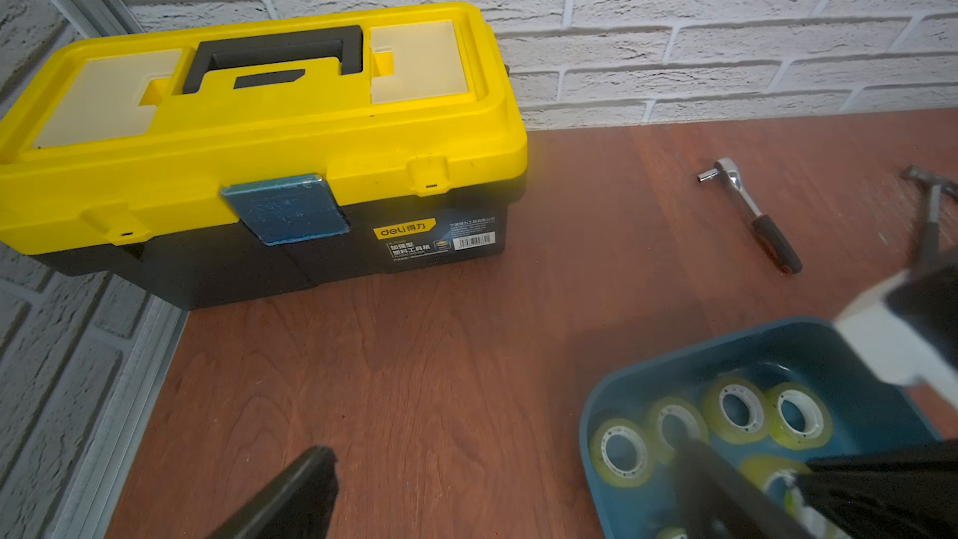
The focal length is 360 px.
the yellow-lidded black toolbox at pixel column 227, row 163 forward separation from the gripper tips along the approach axis - 6.8 in
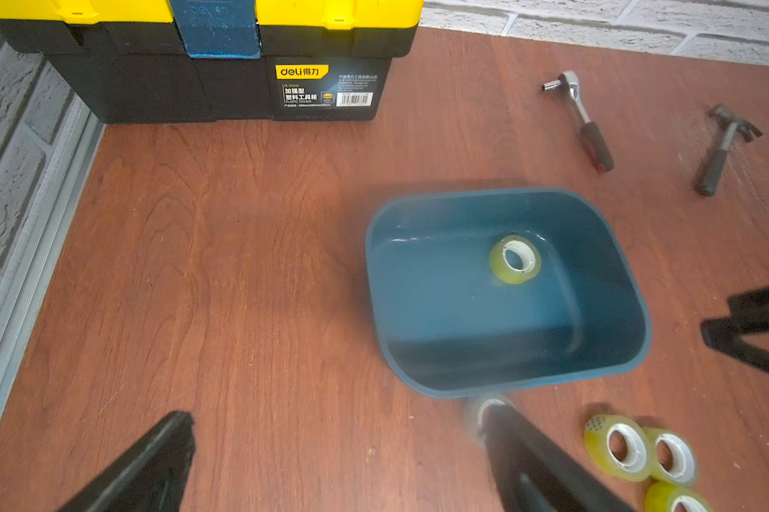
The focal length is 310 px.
the toolbox at pixel column 173, row 37 forward separation from the gripper tips along the approach axis - 10.2 in
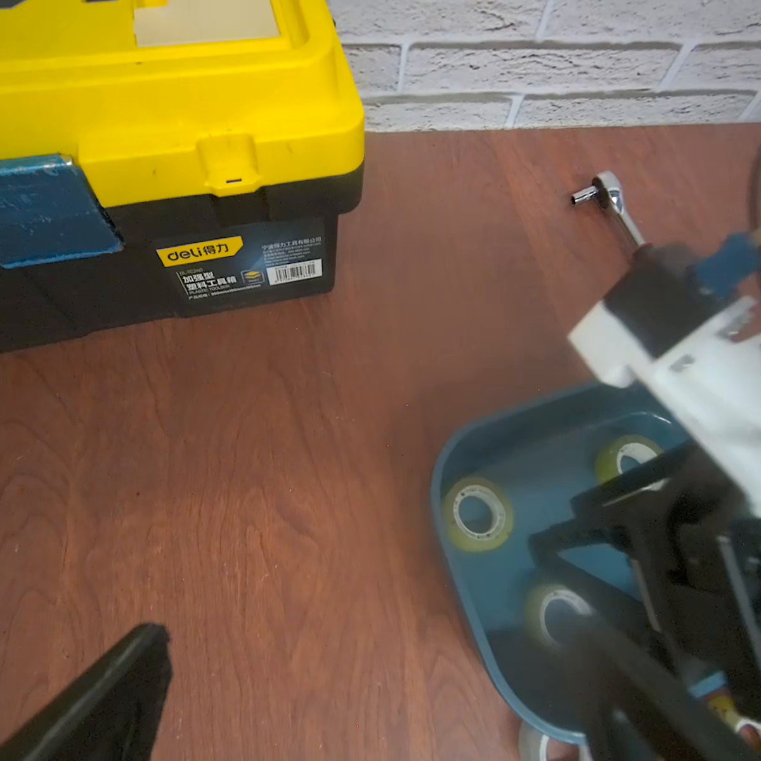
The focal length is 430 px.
the toolbox at pixel column 49, row 170 forward separation from the gripper tips along the approach axis - 6.4 in
